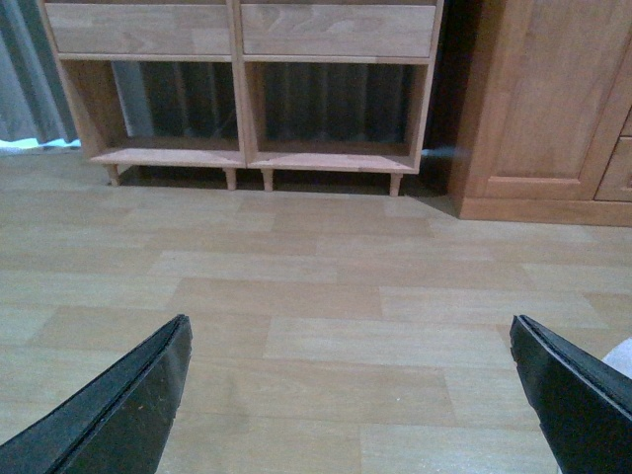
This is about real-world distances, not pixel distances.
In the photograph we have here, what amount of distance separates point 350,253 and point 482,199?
0.47 metres

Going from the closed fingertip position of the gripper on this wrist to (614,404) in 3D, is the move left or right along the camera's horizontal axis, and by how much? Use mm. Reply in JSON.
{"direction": "right", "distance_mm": 46}

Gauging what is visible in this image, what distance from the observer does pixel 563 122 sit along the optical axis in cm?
107.5

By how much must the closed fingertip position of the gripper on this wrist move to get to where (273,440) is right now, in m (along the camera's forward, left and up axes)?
(0.519, 0.075, -0.294)

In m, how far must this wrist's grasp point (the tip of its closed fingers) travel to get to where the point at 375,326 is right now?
0.77

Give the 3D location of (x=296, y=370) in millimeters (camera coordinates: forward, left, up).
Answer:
(743, 36, -245)

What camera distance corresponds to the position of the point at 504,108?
106.2 centimetres

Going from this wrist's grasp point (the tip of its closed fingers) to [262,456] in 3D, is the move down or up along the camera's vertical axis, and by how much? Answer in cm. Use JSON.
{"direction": "down", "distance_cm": 30.7}

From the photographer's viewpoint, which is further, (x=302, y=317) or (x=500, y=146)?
(x=500, y=146)

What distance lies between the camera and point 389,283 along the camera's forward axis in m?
0.97

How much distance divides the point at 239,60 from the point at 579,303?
1.11 meters

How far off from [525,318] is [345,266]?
0.93m

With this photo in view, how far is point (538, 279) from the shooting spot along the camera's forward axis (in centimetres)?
99.1

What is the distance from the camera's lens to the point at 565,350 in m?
0.08

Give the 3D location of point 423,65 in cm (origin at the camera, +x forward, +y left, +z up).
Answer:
(120.1, -33.0, 54.0)

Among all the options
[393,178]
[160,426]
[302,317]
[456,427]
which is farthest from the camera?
[393,178]

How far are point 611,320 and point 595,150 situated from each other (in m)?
0.51

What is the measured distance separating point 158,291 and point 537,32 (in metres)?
1.13

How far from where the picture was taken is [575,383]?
0.257 feet

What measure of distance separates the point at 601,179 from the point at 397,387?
94.1 centimetres

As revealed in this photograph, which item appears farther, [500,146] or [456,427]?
[500,146]

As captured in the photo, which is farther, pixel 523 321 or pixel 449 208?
pixel 449 208

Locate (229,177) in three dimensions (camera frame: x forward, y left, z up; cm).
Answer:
(139.2, 30.5, 22.7)

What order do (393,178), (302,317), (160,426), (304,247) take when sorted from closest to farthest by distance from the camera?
(160,426)
(302,317)
(304,247)
(393,178)

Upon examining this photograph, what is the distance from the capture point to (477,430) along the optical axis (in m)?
0.64

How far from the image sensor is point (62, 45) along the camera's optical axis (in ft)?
3.81

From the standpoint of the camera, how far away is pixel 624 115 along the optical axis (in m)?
1.06
